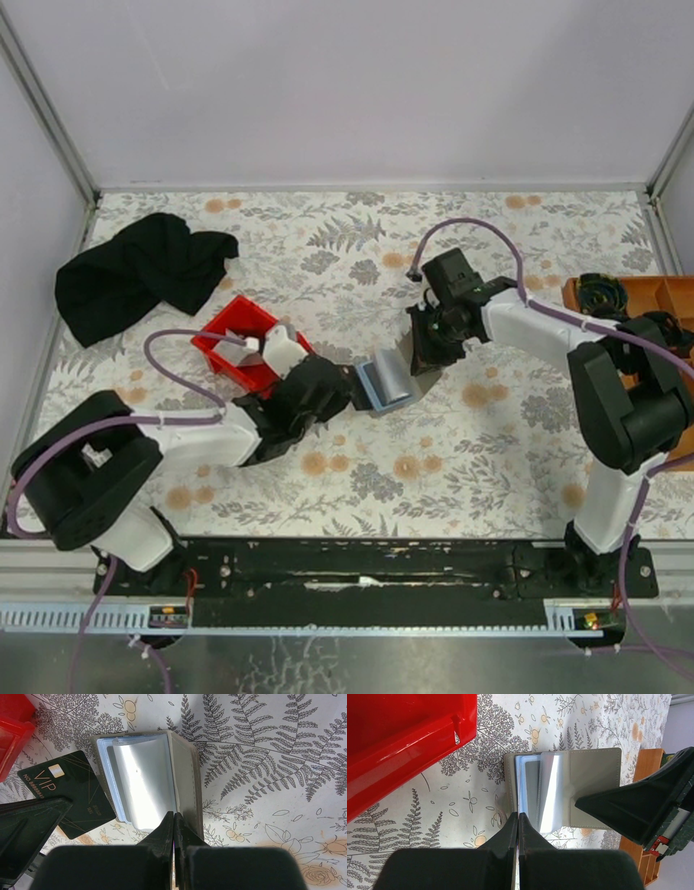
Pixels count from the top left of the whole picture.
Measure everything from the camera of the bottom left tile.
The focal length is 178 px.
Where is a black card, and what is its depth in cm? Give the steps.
Position in the image: (78, 792)
Edges: (49, 760), (86, 832)
Span in the image = sqrt((86 - 49)^2 + (832 - 760)^2) = 81 px
Physical span ≈ 8.2 cm
Depth = focal length * physical span / span in the image = 178 * 8.2 / 81 = 18.0 cm
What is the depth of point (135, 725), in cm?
15.5
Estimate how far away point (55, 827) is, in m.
0.17
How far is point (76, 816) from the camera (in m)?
0.18
